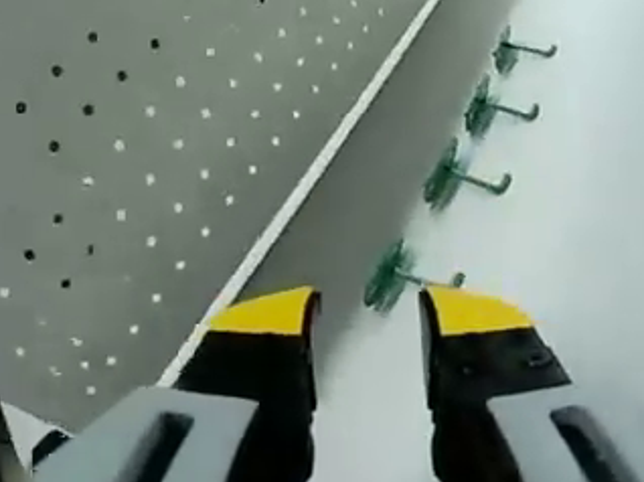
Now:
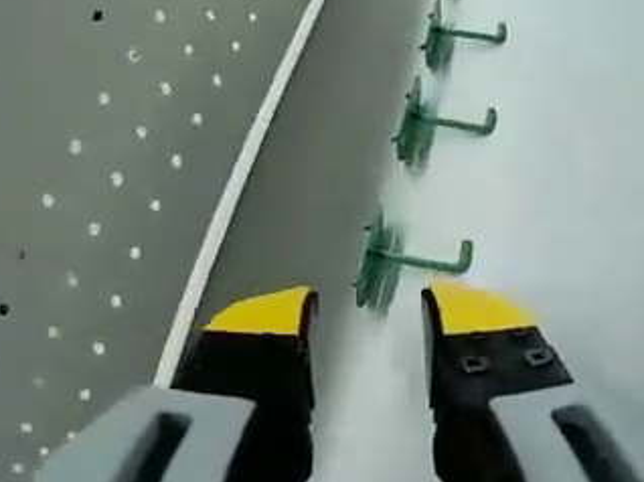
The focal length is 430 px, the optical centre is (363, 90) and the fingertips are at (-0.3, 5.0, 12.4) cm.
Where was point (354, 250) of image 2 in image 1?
[369, 265]
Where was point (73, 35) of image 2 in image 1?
[138, 58]
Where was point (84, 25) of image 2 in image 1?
[145, 49]
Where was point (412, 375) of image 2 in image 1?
[413, 378]
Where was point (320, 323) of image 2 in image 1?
[324, 324]
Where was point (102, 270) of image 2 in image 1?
[149, 275]
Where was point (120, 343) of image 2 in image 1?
[150, 332]
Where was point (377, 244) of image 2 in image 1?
[391, 261]
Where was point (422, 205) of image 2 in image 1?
[439, 242]
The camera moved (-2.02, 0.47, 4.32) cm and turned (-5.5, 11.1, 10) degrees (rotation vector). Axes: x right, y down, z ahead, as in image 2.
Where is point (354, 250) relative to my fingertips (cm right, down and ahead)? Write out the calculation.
In image 1: (369, 265)
Lens distortion: too large to triangulate
Depth by eye ≈ 18.7 cm
Right of the camera ≈ -0.4 cm
Down from the camera ≈ 7.3 cm
Offset = (right, down, depth) - fingertips = (-0.4, 7.3, 18.7) - (-0.3, 5.0, 12.4) = (-0.1, 2.3, 6.3) cm
Is that point where the fingertips would close? no
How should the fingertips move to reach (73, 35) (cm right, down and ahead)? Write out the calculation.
In image 1: (138, 58)
Lens distortion: too large to triangulate
Depth by eye ≈ 14.9 cm
Right of the camera ≈ -12.1 cm
Down from the camera ≈ -2.3 cm
Offset = (right, down, depth) - fingertips = (-12.1, -2.3, 14.9) - (-0.3, 5.0, 12.4) = (-11.8, -7.3, 2.5) cm
Is that point where the fingertips would close? no
